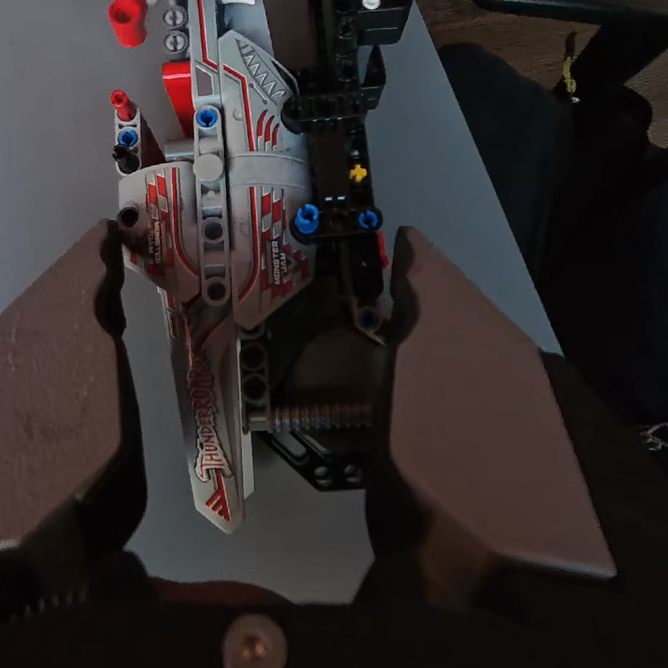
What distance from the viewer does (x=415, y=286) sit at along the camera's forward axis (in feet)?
0.354

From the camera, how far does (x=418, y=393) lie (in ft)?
0.284

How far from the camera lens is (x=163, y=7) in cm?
19.8

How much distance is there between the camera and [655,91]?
3.968 feet

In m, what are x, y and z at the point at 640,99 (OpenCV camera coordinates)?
(0.209, -0.171, 0.396)

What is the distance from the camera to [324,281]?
0.147 meters

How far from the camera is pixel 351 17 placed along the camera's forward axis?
0.476 feet

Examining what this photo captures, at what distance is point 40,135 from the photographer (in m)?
0.178

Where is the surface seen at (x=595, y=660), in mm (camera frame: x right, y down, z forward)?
(24, 31, 61)

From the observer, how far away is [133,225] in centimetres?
13.5

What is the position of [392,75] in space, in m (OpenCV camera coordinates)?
(0.023, -0.114, 0.224)

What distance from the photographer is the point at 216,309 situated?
13.6 centimetres
